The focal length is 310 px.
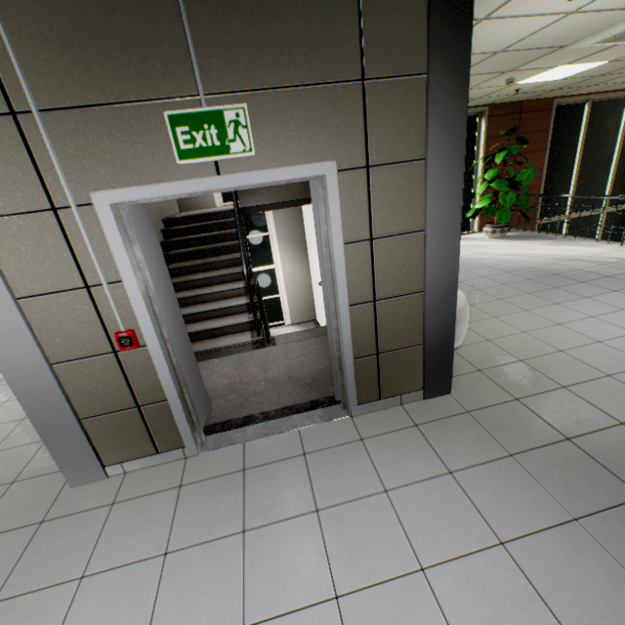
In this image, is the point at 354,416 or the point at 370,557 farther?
the point at 354,416

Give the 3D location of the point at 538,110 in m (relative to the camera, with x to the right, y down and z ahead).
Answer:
(6.12, -5.45, 8.45)

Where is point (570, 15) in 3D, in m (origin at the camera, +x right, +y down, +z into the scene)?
(2.66, -3.06, 3.22)

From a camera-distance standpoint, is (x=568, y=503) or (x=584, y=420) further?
(x=584, y=420)

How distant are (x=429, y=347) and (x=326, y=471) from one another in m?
1.36

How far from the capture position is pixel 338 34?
186 cm

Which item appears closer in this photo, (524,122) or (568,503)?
(568,503)

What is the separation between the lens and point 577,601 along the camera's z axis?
155 cm

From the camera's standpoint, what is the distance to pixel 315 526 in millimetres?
2043

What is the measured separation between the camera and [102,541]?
2.13 m

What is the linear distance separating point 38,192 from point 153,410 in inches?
66.0

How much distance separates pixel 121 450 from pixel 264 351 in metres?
2.04

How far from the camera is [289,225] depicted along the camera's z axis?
823 cm

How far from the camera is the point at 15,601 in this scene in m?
1.87

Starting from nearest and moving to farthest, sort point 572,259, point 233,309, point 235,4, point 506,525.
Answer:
1. point 235,4
2. point 506,525
3. point 233,309
4. point 572,259

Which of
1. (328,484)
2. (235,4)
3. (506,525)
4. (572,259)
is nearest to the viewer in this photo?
(235,4)

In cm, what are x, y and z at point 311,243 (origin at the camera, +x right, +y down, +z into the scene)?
(-4, -173, 786)

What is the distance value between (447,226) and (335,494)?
2.16m

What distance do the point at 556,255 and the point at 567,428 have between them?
546 centimetres

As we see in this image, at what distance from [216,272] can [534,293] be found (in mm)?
5097

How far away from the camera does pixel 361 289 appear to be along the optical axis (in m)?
2.49

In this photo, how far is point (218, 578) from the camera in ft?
6.04

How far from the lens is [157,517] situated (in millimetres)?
2248
